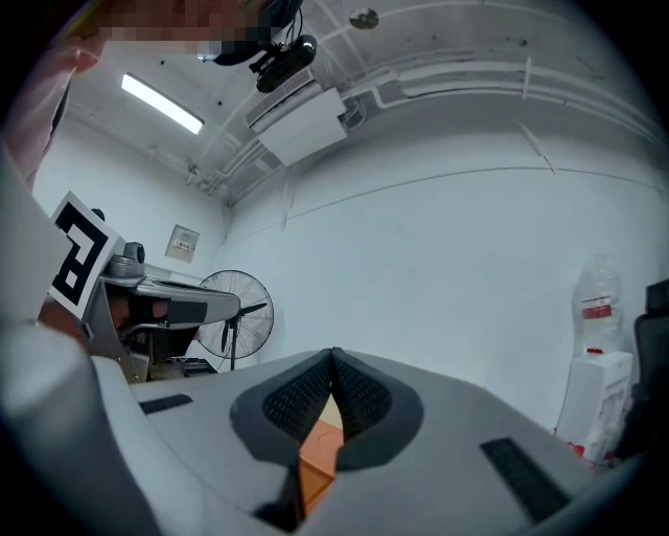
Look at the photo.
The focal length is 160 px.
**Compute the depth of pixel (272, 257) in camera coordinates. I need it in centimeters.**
159.8 centimeters

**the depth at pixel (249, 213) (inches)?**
87.5 inches

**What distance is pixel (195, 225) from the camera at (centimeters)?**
207.2 centimeters

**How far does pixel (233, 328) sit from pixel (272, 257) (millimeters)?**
789 millimeters

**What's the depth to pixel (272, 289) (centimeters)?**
146.7 centimeters

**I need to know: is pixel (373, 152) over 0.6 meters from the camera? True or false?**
true

